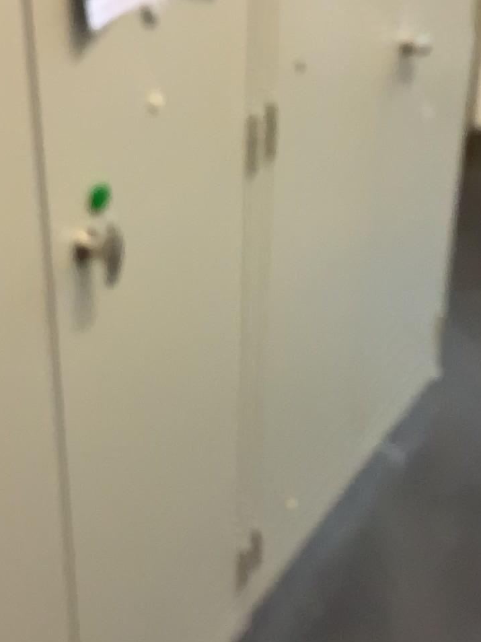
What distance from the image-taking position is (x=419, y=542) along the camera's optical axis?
7.41ft

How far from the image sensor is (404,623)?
2.07 m

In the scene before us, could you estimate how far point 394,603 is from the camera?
2.11 metres

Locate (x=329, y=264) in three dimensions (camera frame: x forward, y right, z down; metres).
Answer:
(1.97, 0.16, -0.10)

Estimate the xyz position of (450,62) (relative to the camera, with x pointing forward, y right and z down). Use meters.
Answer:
(2.34, 0.45, -0.55)

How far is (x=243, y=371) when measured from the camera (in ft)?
5.85

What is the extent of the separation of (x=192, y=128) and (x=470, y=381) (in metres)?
1.57

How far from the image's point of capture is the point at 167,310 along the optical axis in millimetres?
1482

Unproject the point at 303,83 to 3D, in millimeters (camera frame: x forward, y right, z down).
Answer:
(1702, 98, -369)

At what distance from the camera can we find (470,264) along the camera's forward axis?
133 inches

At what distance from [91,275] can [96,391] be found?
0.62ft

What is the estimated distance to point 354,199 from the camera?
2.00m

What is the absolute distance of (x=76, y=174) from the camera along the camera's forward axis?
3.94 ft

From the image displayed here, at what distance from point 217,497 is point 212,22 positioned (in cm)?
80

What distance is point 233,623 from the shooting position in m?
2.02
